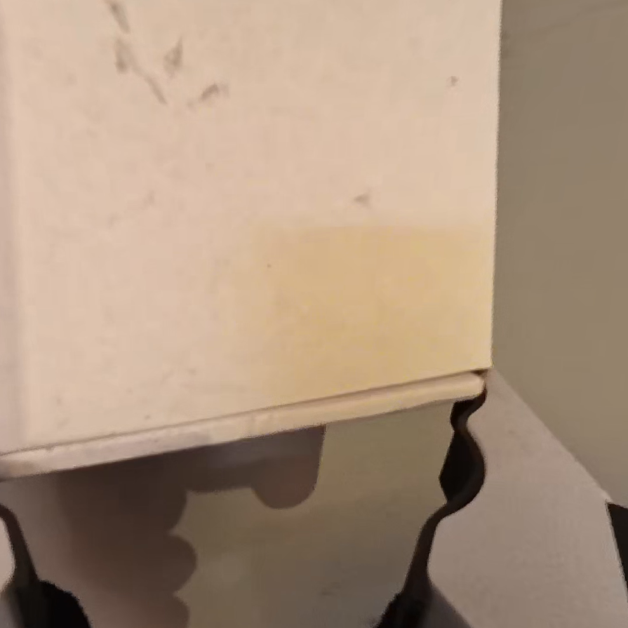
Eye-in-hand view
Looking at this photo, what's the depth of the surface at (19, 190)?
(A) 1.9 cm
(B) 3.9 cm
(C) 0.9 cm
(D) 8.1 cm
(D) 8.1 cm
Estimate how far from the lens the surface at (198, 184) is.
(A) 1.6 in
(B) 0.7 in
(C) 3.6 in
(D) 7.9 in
(C) 3.6 in
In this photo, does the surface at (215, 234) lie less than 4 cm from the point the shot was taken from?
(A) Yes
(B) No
(B) No
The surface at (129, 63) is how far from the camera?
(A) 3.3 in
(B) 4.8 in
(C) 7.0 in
(A) 3.3 in
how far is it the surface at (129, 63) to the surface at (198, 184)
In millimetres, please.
21 mm
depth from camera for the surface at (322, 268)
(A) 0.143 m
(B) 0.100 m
(B) 0.100 m
